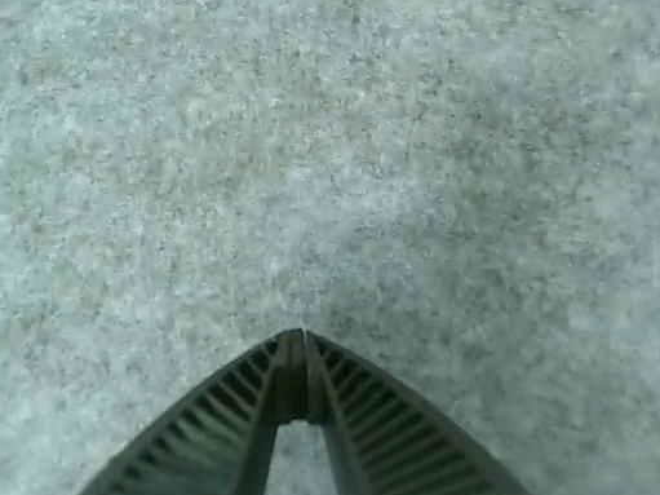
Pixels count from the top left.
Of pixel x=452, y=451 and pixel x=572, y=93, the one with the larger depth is pixel x=572, y=93.
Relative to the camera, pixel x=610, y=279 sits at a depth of one hundred fifty-nine millimetres.
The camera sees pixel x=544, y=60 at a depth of one hundred seventy-nine millimetres.
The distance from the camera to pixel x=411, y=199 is one hundred sixty-eight millimetres.
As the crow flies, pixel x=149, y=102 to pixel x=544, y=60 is one hundred twenty-two millimetres.
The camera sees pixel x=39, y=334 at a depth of one hundred sixty-two millimetres.
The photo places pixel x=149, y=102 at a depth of one hundred eighty-one millimetres.
